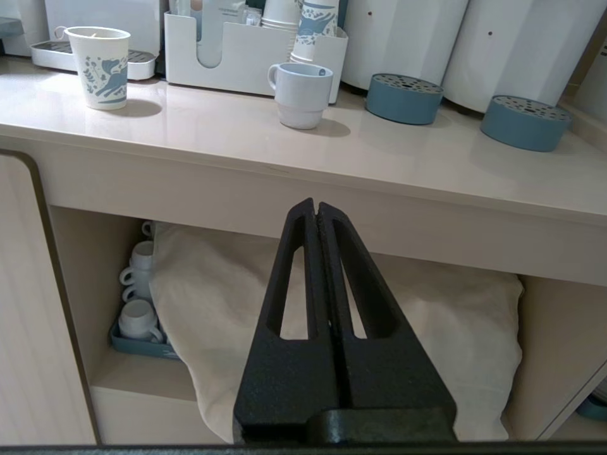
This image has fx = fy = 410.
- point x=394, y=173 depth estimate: 495mm
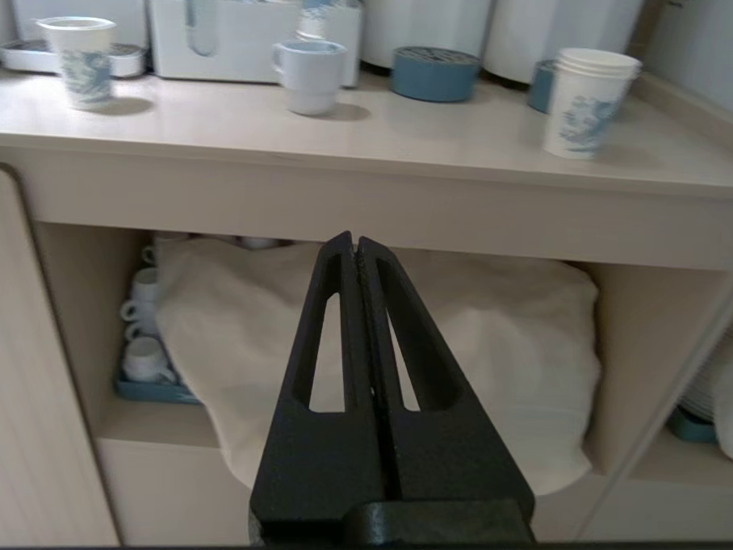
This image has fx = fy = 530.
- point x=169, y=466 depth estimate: 820mm
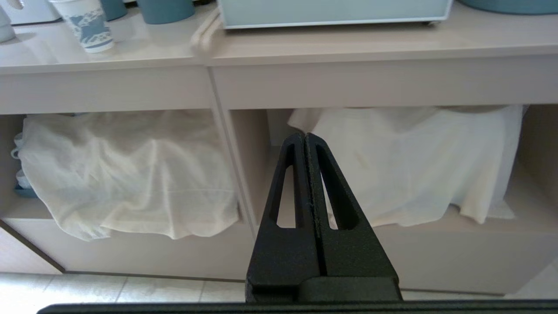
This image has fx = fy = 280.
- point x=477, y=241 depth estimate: 759mm
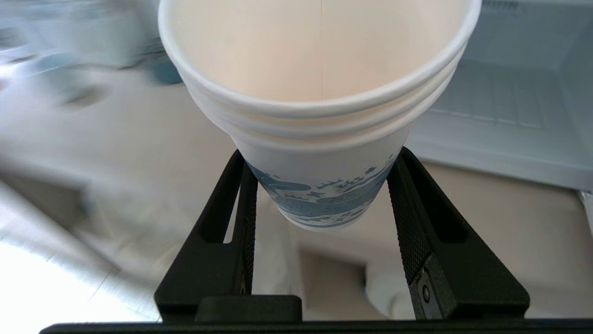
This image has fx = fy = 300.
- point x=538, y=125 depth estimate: 388mm
